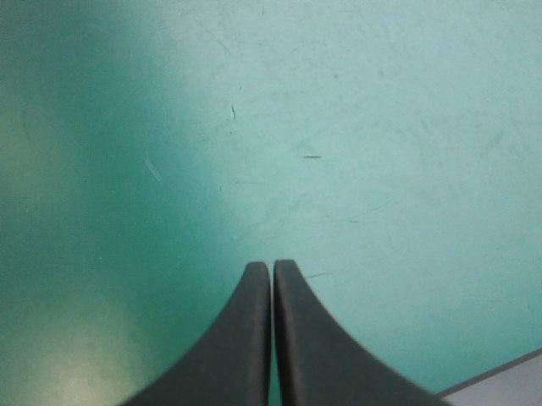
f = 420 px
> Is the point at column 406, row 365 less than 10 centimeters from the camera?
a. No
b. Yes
a.
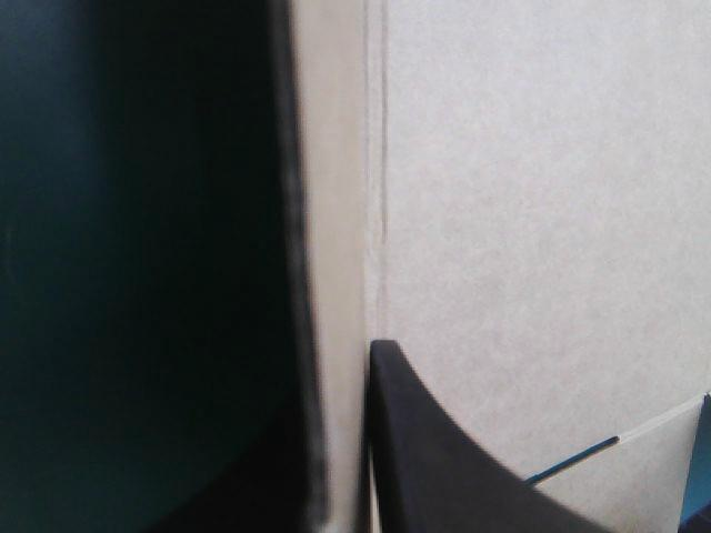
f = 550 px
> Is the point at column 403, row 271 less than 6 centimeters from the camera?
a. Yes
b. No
b.
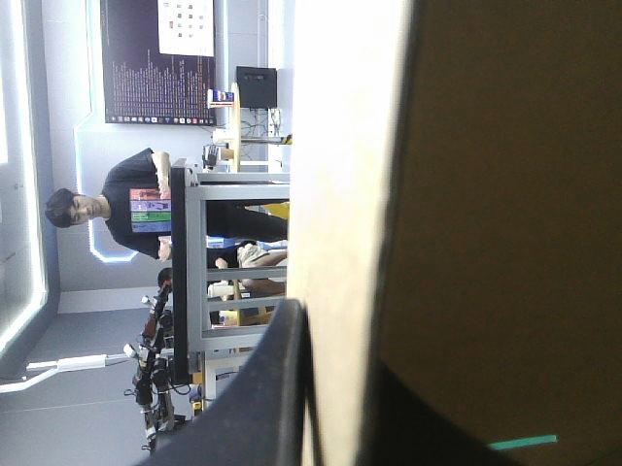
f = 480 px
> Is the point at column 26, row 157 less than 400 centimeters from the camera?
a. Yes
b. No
b.
